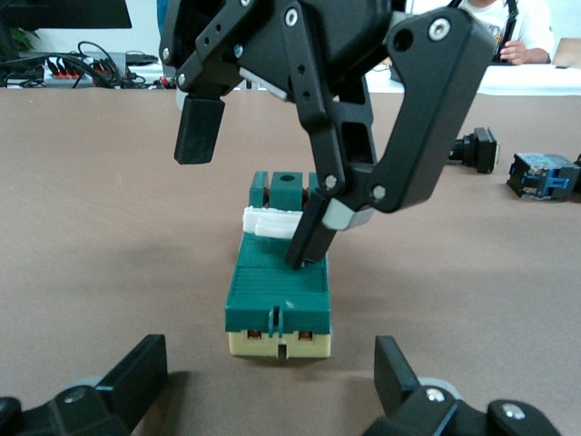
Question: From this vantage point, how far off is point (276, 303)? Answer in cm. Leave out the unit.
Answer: 14.0

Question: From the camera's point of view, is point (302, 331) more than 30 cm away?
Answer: no

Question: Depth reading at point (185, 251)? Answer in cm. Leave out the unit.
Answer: 21.9

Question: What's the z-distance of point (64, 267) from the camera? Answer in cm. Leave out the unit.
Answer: 20.2

